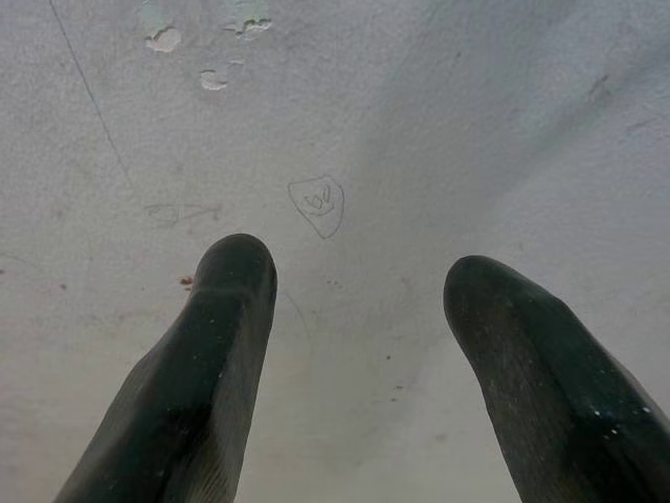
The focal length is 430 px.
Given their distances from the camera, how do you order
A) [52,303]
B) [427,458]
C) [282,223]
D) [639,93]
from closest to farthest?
[639,93], [282,223], [52,303], [427,458]

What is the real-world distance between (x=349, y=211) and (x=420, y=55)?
0.302 ft

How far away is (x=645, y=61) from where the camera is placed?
0.626 ft

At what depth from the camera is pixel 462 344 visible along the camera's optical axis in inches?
4.02

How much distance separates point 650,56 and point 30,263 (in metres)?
0.376

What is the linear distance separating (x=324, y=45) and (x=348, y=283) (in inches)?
5.81

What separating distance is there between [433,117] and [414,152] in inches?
0.81

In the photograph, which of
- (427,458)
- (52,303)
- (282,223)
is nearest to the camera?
(282,223)

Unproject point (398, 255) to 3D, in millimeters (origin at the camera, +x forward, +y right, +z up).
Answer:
(267, 38, -3)

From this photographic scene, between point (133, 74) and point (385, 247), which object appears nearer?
point (133, 74)

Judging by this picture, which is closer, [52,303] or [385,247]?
[385,247]

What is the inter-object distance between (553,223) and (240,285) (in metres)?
0.223

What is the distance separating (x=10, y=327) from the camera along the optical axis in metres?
0.334

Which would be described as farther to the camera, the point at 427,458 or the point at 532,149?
the point at 427,458

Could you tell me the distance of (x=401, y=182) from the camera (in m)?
0.235

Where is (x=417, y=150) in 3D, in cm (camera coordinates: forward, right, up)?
(22.3, 4.1, 5.3)

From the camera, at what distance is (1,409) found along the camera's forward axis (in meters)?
0.413

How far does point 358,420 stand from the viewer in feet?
1.263

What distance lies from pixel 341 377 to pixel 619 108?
10.30 inches

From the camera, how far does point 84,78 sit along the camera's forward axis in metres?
0.206

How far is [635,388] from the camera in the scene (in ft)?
0.200

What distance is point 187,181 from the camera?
0.790ft

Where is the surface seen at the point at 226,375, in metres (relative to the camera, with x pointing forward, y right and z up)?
(0.062, -0.016, -0.018)
